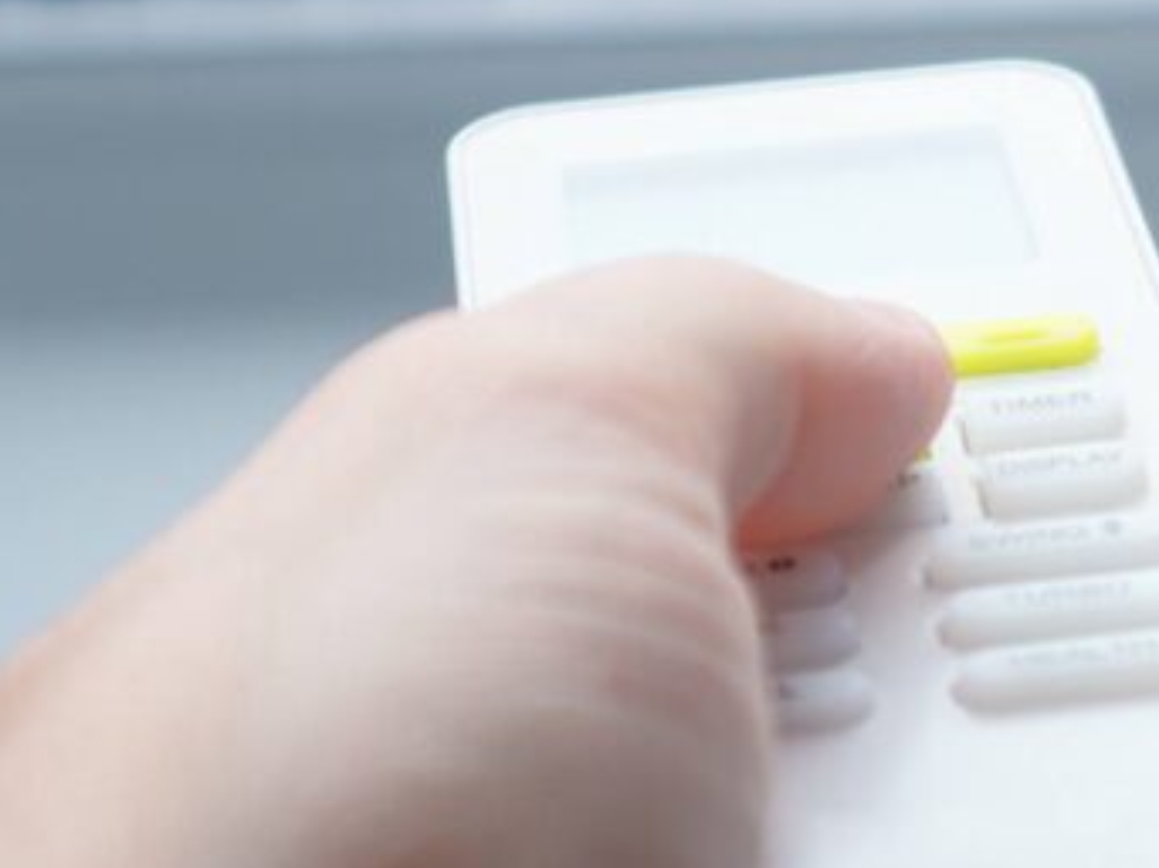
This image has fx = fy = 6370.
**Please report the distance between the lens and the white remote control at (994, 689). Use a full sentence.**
The photo places the white remote control at (994, 689) at a depth of 55.4 centimetres.

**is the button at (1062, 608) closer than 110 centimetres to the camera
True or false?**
true

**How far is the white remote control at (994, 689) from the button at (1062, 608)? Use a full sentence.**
Going straight from the white remote control at (994, 689) to the button at (1062, 608) covers 1.4 centimetres.

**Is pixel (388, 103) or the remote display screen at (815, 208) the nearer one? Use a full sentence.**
Between pixel (388, 103) and the remote display screen at (815, 208), the lens is nearest to the remote display screen at (815, 208).

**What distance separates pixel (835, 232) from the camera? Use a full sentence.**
The camera sees pixel (835, 232) at a depth of 62.2 centimetres.

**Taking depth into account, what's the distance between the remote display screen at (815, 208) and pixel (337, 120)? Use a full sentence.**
Between the remote display screen at (815, 208) and pixel (337, 120), the distance is 22.7 centimetres.

